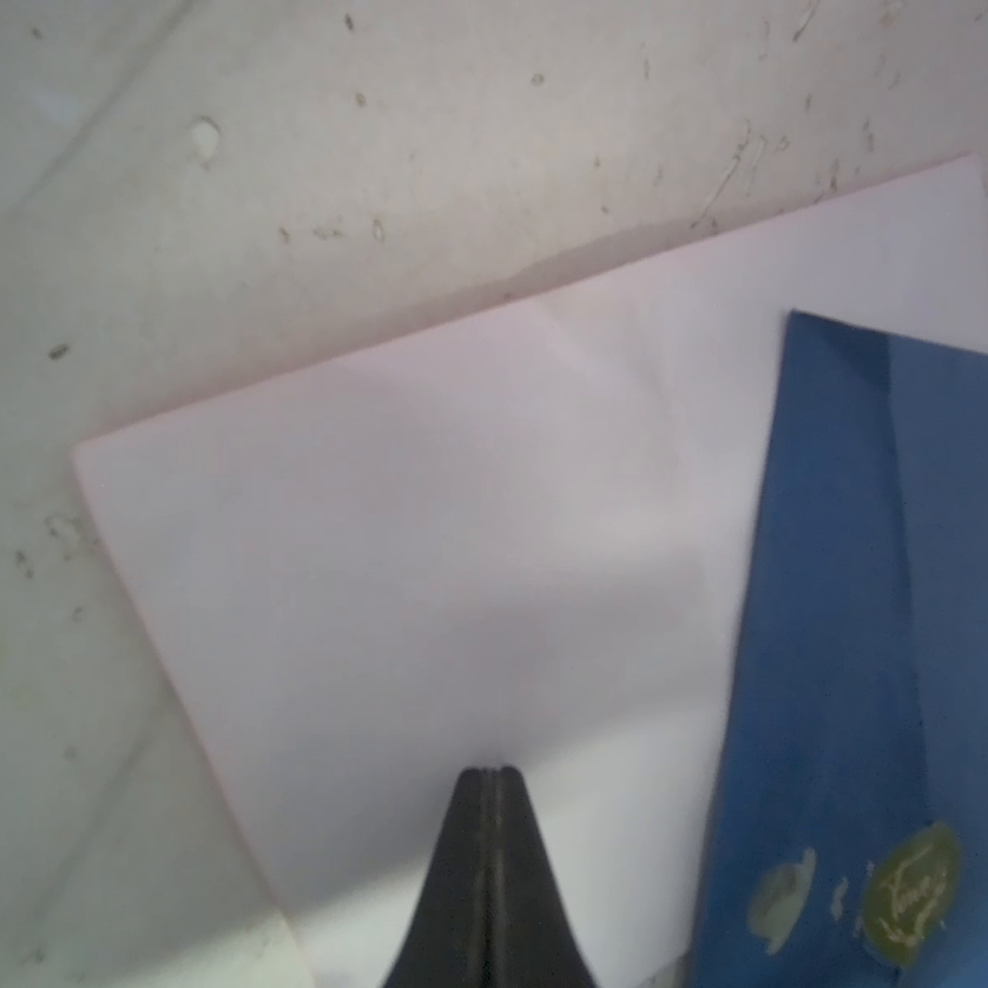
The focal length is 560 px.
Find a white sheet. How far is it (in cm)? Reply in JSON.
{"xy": [427, 543], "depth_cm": 9.0}
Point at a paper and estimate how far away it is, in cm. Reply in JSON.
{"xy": [954, 468], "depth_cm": 11.9}
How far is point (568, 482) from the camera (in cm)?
9.6
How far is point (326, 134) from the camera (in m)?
0.080
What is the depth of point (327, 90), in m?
0.079
